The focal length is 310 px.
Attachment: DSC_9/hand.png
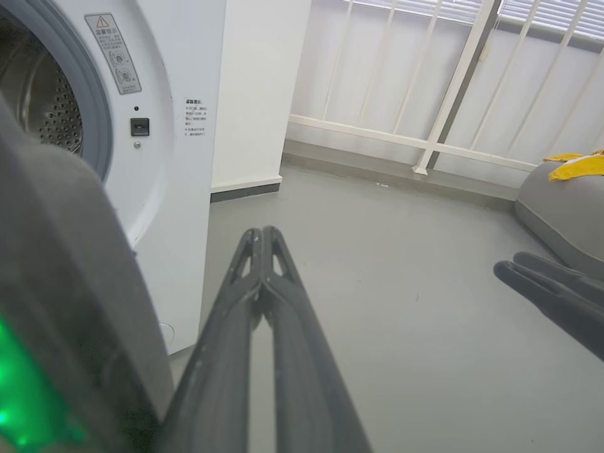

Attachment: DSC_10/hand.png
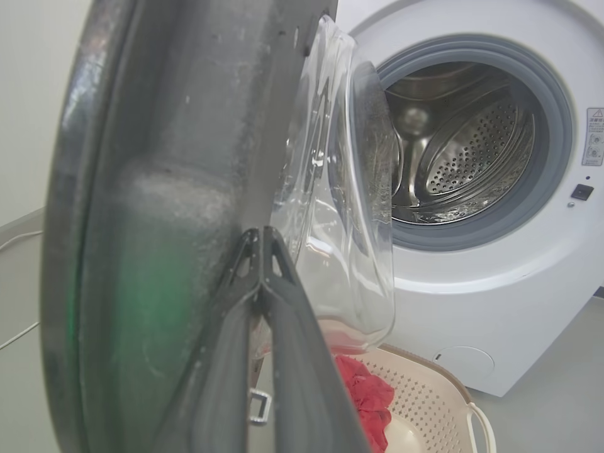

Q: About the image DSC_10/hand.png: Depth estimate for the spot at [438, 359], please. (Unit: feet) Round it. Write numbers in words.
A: two feet
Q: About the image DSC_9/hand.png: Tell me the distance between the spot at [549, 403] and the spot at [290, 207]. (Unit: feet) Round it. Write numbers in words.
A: three feet
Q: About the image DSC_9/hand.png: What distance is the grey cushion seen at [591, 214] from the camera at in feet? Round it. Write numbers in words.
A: four feet
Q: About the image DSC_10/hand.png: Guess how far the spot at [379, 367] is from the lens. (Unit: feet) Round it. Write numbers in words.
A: two feet
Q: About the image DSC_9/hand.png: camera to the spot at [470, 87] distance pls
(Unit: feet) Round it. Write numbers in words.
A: five feet
